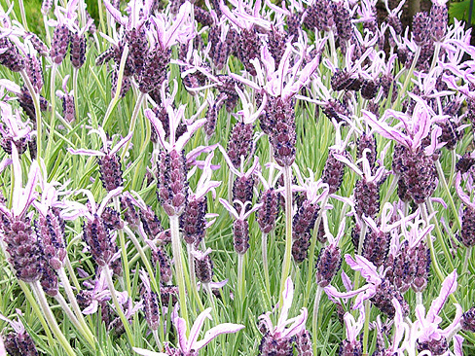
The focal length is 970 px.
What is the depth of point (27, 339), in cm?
51.4
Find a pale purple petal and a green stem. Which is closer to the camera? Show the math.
Pale purple petal: pixel (217, 333), depth: about 37.1 cm
Green stem: pixel (287, 230), depth: about 48.5 cm
Comparison: 37.1 < 48.5
Closer to the camera: pale purple petal
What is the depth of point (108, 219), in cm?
49.3
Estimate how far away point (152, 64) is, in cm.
50.9
